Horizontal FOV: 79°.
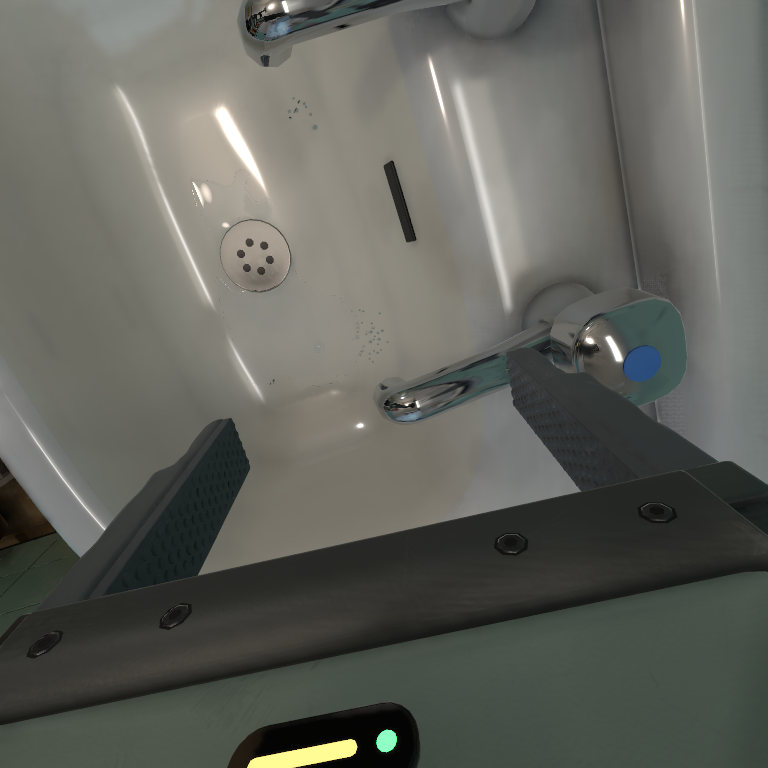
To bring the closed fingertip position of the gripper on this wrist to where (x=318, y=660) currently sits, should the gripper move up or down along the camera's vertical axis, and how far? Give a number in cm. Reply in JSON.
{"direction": "down", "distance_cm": 2.3}

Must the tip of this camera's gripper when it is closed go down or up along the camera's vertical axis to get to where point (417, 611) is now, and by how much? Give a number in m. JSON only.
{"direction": "down", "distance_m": 0.018}

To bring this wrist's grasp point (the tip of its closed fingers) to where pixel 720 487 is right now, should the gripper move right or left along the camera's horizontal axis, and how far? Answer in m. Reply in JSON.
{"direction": "right", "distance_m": 0.062}

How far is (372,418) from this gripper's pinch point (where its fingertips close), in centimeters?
23.1

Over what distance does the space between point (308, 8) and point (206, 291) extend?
0.844ft

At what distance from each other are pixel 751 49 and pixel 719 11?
0.02 meters

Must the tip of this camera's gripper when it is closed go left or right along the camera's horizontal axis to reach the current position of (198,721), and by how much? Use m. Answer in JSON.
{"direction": "left", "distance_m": 0.016}

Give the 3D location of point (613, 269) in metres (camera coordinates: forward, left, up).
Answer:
(0.267, -0.133, 0.066)

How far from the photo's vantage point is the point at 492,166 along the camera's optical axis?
0.25 meters

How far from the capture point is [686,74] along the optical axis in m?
0.19

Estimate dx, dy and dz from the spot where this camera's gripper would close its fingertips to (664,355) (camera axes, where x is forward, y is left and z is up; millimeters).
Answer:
(9, -123, 23)

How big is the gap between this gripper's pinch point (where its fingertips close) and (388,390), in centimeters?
5.1

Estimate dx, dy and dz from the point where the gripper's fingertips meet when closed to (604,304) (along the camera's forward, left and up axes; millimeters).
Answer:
(16, -101, 46)

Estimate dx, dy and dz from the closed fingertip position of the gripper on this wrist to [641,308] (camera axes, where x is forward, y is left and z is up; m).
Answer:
(0.007, -0.112, 0.043)

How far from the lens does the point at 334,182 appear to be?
35.2 cm

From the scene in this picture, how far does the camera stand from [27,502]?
1.28 m

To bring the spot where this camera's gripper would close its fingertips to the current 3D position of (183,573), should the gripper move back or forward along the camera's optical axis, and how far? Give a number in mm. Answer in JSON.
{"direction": "back", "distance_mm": 59}

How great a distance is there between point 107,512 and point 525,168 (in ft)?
1.13

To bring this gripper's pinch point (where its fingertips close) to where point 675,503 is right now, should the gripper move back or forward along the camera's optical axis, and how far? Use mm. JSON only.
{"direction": "back", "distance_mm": 120}

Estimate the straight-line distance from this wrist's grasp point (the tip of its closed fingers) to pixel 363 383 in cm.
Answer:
23.3
